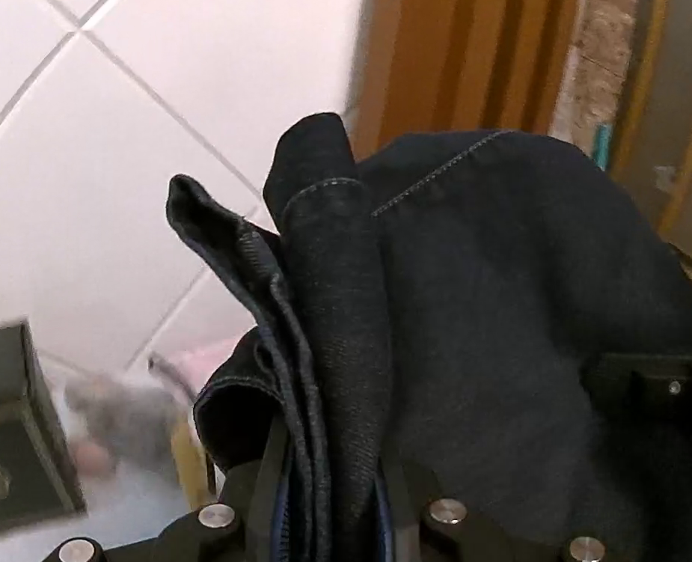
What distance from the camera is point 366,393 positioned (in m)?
0.10

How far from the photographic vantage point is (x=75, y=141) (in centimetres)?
51.1

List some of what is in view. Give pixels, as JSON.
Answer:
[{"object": "dark jeans", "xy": [482, 287]}]

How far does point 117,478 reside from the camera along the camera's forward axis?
0.41m

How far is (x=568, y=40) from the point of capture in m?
0.77

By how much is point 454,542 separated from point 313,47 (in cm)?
72.5

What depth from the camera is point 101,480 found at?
40.5 cm

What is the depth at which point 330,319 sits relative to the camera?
0.359 ft

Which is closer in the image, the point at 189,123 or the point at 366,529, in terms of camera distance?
the point at 366,529

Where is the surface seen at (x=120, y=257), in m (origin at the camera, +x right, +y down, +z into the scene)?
(-0.336, -0.039, 0.628)

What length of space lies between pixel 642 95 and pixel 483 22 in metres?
0.70

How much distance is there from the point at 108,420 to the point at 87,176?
0.33 m

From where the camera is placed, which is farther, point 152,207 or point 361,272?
point 152,207

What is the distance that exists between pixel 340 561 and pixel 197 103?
63.1 centimetres

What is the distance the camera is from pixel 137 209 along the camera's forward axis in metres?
0.61

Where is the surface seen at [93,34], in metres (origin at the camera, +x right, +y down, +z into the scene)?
(-0.314, -0.320, 0.459)

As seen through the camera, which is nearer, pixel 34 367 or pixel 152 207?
pixel 34 367

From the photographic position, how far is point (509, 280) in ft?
0.52
